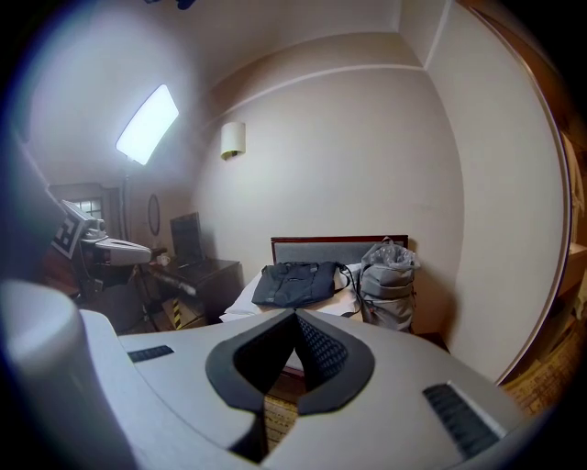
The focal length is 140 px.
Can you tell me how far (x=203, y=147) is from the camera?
3.941ft

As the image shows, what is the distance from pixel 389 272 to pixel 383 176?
0.567 m

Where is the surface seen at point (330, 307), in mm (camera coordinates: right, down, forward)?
(164, 312, 577)

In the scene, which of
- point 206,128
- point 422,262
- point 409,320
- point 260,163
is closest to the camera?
point 409,320

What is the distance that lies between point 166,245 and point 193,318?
1838 millimetres

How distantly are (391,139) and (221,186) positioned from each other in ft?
4.543

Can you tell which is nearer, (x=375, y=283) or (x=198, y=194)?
(x=375, y=283)

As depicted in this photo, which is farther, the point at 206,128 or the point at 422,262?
the point at 206,128

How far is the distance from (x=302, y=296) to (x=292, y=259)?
37.4 cm

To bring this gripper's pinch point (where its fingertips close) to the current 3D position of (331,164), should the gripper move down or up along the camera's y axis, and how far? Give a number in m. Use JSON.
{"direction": "up", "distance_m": 0.521}

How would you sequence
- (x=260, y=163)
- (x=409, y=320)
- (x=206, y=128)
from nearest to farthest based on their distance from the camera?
1. (x=409, y=320)
2. (x=260, y=163)
3. (x=206, y=128)

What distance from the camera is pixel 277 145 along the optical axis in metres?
0.904

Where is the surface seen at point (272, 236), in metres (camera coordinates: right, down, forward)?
(-0.160, -0.018, 1.028)

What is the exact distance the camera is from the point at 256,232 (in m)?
1.084

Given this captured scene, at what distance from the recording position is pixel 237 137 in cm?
94.8

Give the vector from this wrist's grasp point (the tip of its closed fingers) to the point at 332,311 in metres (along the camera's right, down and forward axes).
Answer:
(0.176, 0.268, 0.452)

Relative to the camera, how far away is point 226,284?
110.9cm

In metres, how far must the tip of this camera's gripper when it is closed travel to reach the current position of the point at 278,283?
0.688

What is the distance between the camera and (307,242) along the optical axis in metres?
0.909

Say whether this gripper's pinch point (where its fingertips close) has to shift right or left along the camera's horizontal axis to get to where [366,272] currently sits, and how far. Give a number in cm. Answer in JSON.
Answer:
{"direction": "right", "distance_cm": 34.6}

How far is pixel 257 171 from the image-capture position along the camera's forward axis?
0.997 meters

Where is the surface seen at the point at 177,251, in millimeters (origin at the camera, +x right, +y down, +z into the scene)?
(-1367, 153, 1340)

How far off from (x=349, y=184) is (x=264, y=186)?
60.4 centimetres

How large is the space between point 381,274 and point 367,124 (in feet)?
2.915

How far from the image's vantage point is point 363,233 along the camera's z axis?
79.4cm

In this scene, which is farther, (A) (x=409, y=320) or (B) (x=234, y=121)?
(B) (x=234, y=121)

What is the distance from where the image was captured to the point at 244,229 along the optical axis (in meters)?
1.130
